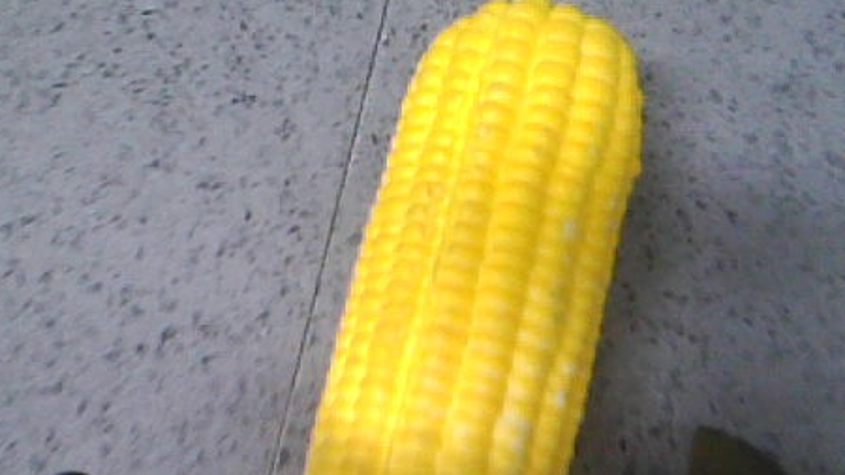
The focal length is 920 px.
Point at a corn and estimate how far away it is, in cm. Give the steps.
Location: (460, 368)
Edges: (336, 356), (580, 417)
Size in the image = sqrt((580 - 336)^2 + (417 - 356)^2) = 252 px
True size ≈ 4.6 cm
Depth = focal length * true size / size in the image = 920 * 4.6 / 252 = 16.8 cm
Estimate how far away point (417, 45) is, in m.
0.229
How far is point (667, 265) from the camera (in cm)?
21.1
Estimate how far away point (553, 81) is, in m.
0.173
